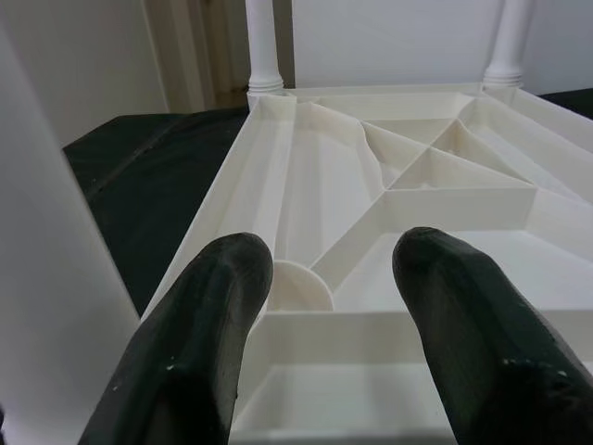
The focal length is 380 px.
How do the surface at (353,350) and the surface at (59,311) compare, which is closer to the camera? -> the surface at (59,311)
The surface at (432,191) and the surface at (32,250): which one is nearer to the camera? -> the surface at (32,250)
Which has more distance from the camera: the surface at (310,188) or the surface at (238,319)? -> the surface at (310,188)
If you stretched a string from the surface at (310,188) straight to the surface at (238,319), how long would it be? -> 25.0 centimeters
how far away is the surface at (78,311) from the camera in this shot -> 8.9 centimeters
